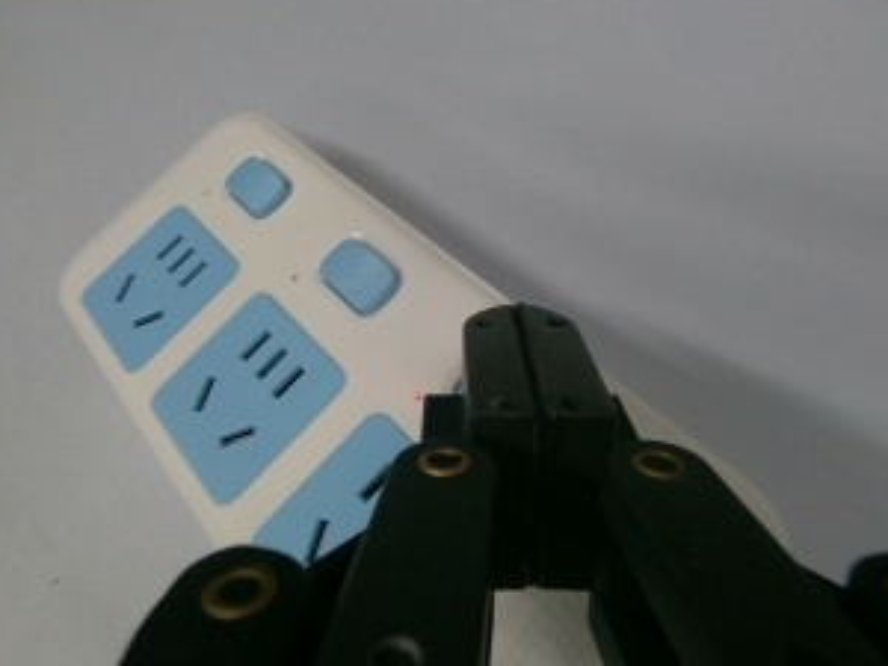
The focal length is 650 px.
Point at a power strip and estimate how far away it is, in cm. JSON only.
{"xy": [267, 309], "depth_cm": 13.7}
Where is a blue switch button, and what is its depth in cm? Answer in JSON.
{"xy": [359, 273], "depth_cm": 13.2}
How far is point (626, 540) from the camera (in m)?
0.064
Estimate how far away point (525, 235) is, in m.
0.161
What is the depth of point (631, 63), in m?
0.175
